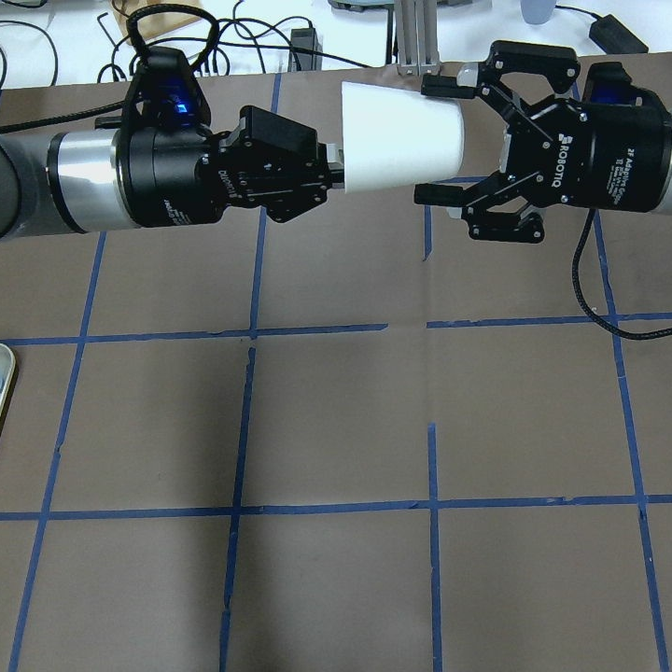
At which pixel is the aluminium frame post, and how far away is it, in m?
(416, 21), 0.974 m
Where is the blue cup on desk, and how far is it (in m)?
(532, 11), 1.191 m
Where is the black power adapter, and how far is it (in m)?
(606, 31), 1.168 m
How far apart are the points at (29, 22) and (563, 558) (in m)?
1.39
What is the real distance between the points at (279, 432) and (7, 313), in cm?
45.2
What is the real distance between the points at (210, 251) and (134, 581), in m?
0.45
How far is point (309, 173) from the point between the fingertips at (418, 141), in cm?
8.5
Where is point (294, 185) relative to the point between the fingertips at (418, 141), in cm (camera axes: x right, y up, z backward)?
-9.7, -2.6, -2.6
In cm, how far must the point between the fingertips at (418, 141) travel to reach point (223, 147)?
14.1
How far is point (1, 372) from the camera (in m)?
0.88
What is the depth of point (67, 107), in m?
1.09
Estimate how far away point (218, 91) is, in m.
1.09
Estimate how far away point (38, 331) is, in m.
0.91
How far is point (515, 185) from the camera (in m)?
0.48
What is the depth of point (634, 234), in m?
0.93
